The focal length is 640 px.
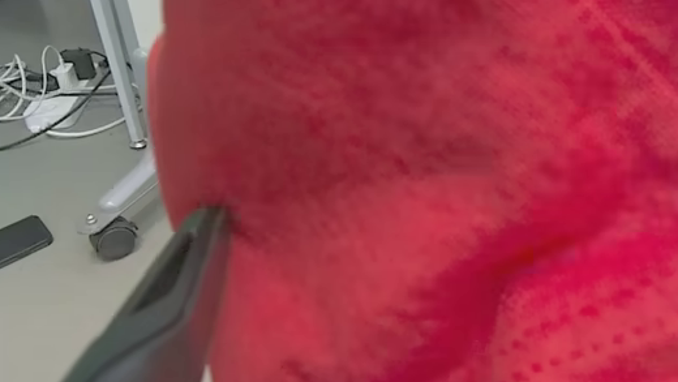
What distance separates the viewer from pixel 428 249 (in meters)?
0.081

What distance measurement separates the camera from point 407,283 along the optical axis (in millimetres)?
82

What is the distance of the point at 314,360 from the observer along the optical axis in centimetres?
9.2

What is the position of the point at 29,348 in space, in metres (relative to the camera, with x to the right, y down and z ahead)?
(-0.379, 0.193, 0.781)

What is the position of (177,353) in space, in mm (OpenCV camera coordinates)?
(-20, 20, 80)

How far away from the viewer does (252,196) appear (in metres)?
0.098

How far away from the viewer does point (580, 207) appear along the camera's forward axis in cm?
7.5

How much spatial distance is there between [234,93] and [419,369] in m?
0.046

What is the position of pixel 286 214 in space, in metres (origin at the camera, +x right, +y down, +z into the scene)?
(-0.008, 0.004, 0.095)

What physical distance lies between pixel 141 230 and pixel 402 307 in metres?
0.921

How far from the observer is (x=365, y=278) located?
8.6 centimetres

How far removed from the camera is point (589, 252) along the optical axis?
0.248 ft

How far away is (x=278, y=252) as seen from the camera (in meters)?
0.097

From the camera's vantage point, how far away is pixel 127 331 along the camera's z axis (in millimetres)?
79
